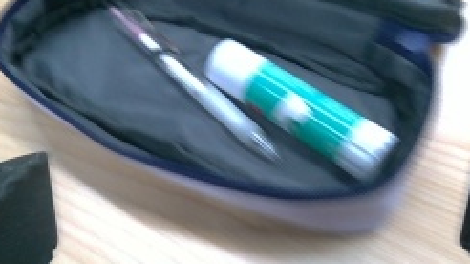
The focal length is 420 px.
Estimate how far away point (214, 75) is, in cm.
21.7
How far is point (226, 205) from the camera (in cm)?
19.9
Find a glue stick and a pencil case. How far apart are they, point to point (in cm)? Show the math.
Glue stick: at (348, 138), depth ≈ 18.2 cm
Pencil case: at (335, 16), depth ≈ 21.8 cm
Gap across the image ≈ 6.4 cm
Depth gap = 21.8 - 18.2 = 3.6 cm
Straight-line distance = √(gap across the image² + depth gap²) = √(6.4² + 3.6²) = 7.3 cm
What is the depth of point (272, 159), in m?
0.199
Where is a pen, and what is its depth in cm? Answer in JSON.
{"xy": [205, 94], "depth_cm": 21.6}
